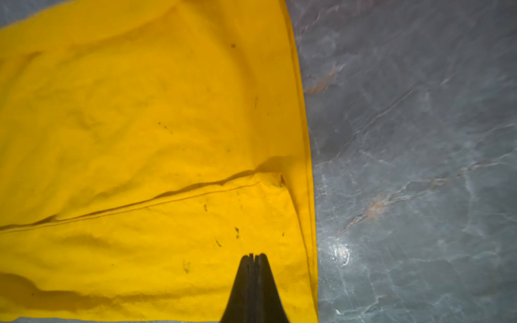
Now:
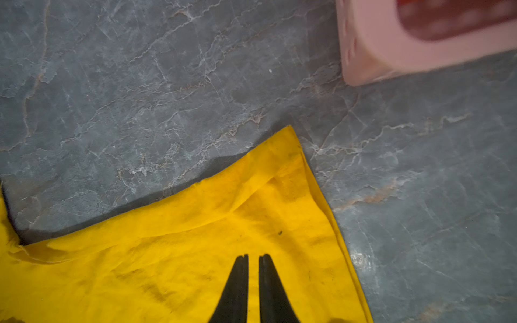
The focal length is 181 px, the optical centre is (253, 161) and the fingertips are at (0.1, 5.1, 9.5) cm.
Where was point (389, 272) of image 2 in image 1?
[335, 168]
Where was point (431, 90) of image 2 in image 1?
out of view
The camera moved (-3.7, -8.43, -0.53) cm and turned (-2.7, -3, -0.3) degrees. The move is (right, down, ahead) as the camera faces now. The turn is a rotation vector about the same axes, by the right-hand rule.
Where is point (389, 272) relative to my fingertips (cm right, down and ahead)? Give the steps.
In image 1: (335, 168)
Lens distortion: small
With the camera's turn undone = (335, 168) rotated by (2.7, 3, 0.3) degrees = (347, 160)
Shift in y = 160 - 272 = -112 px
Pixels from centre = 160 - 161 = -1 px
Depth = (focal length · move down - pixels from centre · move ahead) / shift = (181 · (-8.43) - (-1) · (-0.53)) / (-112) = (-1525.83 - 0.53) / (-112) = -1526.36 / (-112) = 13.6 cm
Right of the camera ≈ 10.2 cm
Down from the camera ≈ 7.8 cm
Offset = (right, down, depth) - fingertips = (10.2, 7.8, 13.6) - (0.1, 5.1, 9.5) = (10.1, 2.7, 4.1) cm
Would the fingertips close on that exact spot? no
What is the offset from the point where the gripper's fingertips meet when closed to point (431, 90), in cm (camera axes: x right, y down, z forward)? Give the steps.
In image 1: out of view, so can't triangulate
Estimated depth ≈ 11.8 cm
Right of the camera ≈ 11.6 cm
Down from the camera ≈ -4.3 cm
Offset = (right, down, depth) - fingertips = (11.6, -4.3, 11.8) - (0.1, 5.1, 9.5) = (11.5, -9.4, 2.3) cm
Would the fingertips close on that exact spot? no
